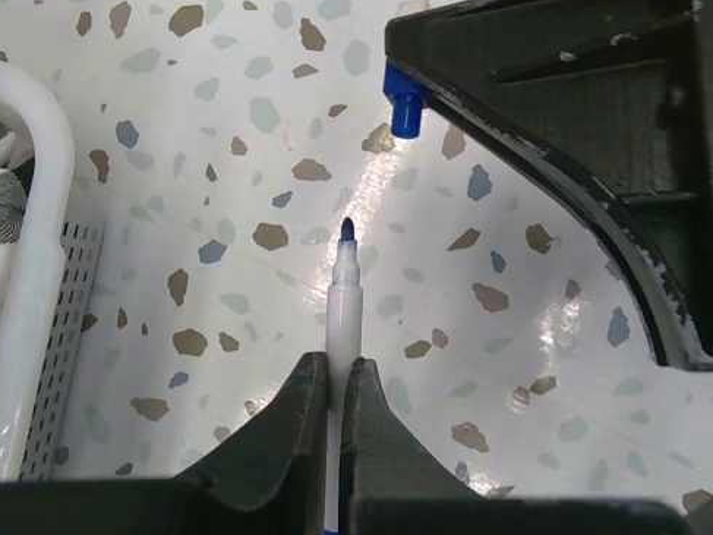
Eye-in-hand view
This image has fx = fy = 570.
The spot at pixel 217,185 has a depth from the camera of 0.310 metres.
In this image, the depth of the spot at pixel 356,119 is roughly 0.306 metres.
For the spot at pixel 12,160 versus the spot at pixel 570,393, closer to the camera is the spot at pixel 12,160.
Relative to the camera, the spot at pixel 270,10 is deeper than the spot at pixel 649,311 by 0.173 metres.
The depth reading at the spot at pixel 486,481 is 0.289 metres.
